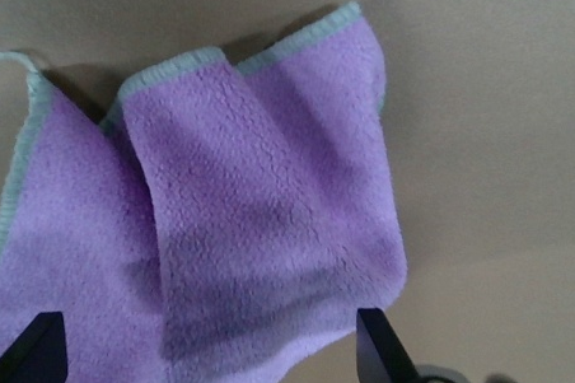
- State the gripper-frame displacement from the fingertips to the towel at <209, 232>.
[A] left: 0.1 centimetres; down: 3.0 centimetres; back: 0.3 centimetres
[B] left: 0.1 centimetres; up: 3.0 centimetres; back: 0.3 centimetres
- [B]
